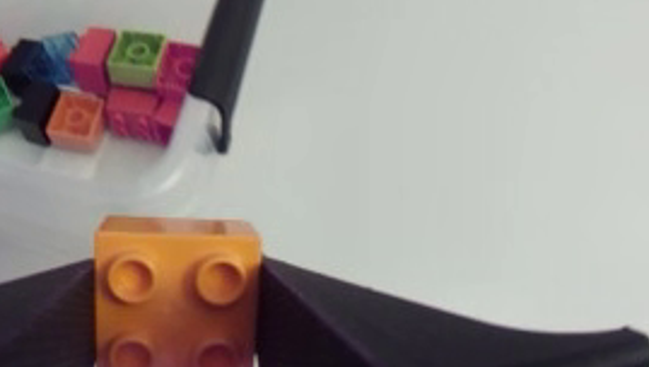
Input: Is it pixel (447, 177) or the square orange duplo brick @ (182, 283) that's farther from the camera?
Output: pixel (447, 177)
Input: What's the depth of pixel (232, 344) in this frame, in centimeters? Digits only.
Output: 9.9
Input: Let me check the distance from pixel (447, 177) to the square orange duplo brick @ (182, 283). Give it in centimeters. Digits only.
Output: 29.9
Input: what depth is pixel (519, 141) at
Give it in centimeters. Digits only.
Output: 39.6
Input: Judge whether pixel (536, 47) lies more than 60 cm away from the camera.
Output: Nope.
